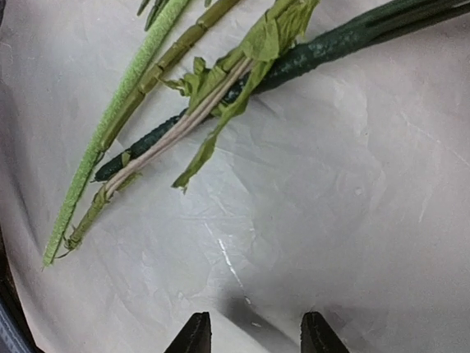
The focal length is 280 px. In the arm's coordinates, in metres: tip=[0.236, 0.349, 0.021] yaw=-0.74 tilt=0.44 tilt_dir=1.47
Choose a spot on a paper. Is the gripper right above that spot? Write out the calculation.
Paper: pixel (360, 200)
Going straight down, the gripper lands at: (263, 312)
Offset right in the picture ≈ 0.033 m
Offset up in the picture ≈ 0.047 m
Picture right, in the arm's axes = (cos(yaw), sin(yaw)) = (cos(-0.74), sin(-0.74)) = (0.738, -0.674)
Picture up, in the arm's axes = (-sin(yaw), cos(yaw)) = (0.674, 0.738)
Move = offset right × picture right + offset up × picture up = 0.033 × (0.738, -0.674) + 0.047 × (0.674, 0.738) = (0.056, 0.012) m
New position = tip + move = (0.236, 0.349) + (0.056, 0.012) = (0.292, 0.361) m
Distance to move = √(0.056² + 0.012²) = 0.057 m
Lined up (within 0.02 m)? 0.057 ≥ 0.02, so no
